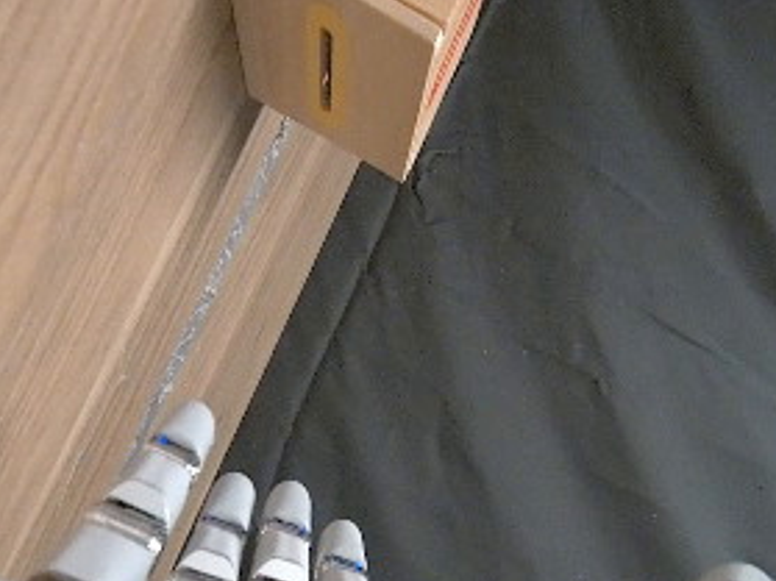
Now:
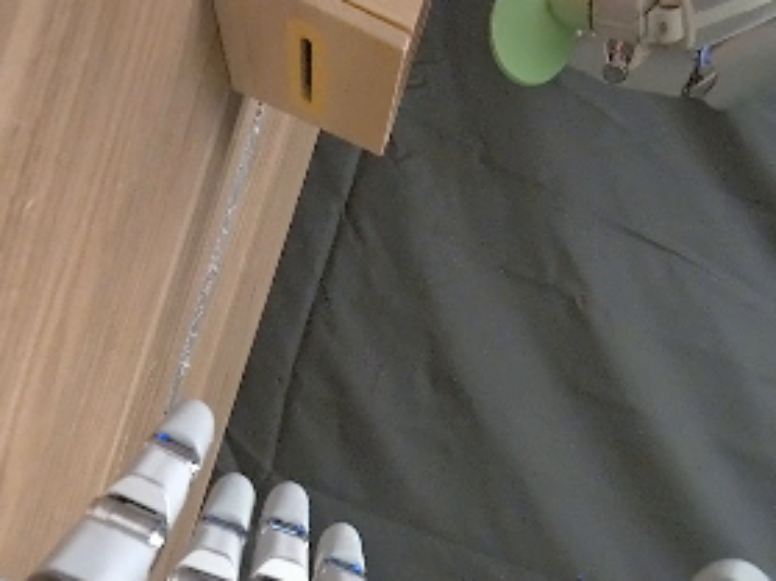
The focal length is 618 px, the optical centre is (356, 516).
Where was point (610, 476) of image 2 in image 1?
[624, 573]
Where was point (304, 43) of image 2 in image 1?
[324, 34]
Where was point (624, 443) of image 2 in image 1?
[641, 539]
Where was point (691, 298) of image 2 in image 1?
[720, 396]
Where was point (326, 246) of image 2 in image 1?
[344, 298]
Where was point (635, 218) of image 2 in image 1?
[666, 308]
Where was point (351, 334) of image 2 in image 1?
[361, 391]
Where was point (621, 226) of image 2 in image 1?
[651, 315]
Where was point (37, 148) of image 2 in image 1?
out of view
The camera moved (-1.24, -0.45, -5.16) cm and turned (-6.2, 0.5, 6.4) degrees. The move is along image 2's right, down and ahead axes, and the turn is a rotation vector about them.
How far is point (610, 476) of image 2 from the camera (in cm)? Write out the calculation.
Match in image 1: (624, 573)
Lens distortion: small
Without the rotation = (624, 573) rotated by (6.2, -0.5, -6.4) degrees = (618, 476)
Parallax in x = 618 - 610 = 8 px, too small to triangulate
Depth by eye ~ 71.6 cm
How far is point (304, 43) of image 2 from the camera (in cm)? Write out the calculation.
Match in image 1: (324, 34)
Lens distortion: small, but non-square pixels can throw off triangulation
Depth by eye ~ 28.1 cm
